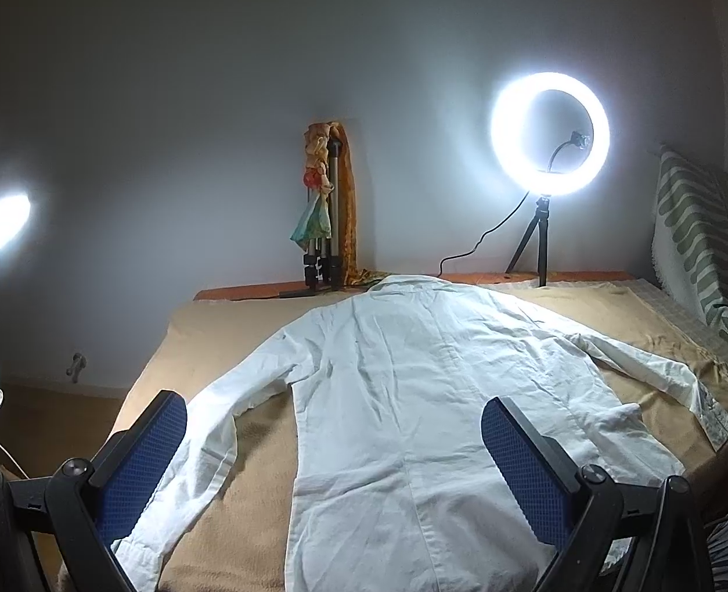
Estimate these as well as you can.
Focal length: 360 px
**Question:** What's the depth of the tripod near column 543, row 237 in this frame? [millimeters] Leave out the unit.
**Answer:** 742

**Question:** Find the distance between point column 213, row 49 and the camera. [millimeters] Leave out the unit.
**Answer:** 539

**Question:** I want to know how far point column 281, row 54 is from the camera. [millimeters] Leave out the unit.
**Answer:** 568

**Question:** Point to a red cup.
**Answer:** not in view

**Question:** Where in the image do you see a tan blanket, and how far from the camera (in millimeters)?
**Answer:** column 233, row 351, 504mm

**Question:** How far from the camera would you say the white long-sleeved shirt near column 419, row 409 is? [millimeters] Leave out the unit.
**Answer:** 415

